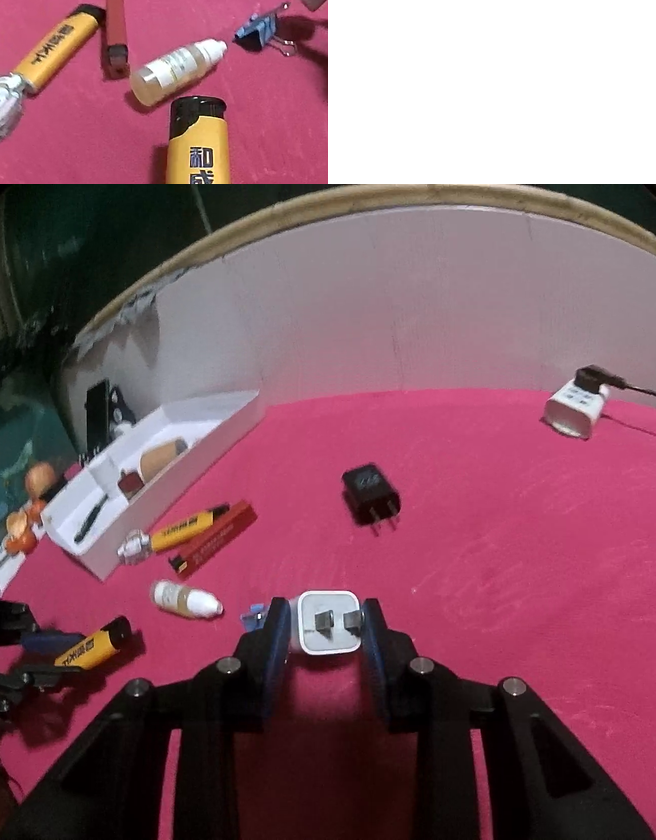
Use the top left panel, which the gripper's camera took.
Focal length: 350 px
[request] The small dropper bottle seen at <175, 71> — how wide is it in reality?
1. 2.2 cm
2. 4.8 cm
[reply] 1
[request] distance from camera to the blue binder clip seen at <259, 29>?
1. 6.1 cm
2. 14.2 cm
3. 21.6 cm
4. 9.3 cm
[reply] 3
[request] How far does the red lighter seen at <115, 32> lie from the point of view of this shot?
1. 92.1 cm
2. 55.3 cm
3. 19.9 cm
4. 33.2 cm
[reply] 3
